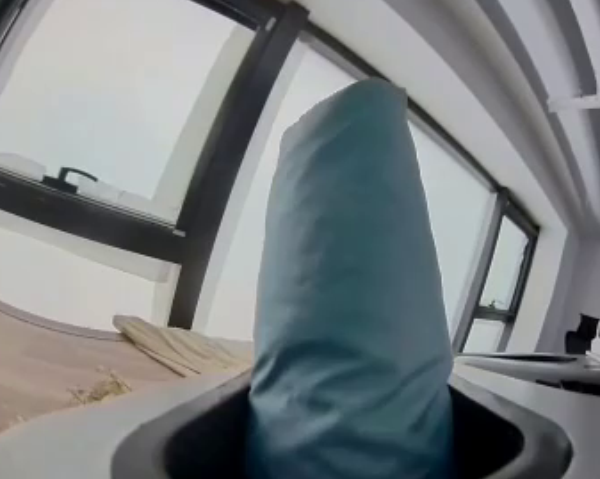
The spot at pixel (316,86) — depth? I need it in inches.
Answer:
About 38.1 in
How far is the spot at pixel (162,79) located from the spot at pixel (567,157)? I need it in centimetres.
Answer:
About 216.5 cm
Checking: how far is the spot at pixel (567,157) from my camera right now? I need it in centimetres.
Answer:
About 116.8 cm
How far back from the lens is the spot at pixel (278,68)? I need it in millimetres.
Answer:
About 797 mm
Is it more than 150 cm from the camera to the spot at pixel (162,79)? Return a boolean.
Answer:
False
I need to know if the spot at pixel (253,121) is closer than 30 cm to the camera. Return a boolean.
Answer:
False
